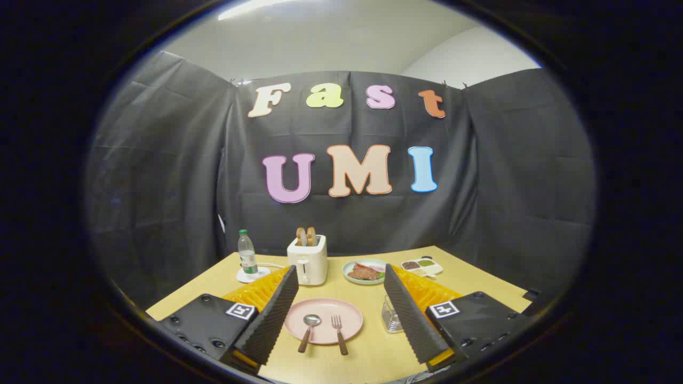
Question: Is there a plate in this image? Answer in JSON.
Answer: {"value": true}

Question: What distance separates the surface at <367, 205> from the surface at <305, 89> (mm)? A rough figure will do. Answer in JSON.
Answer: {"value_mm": 948}

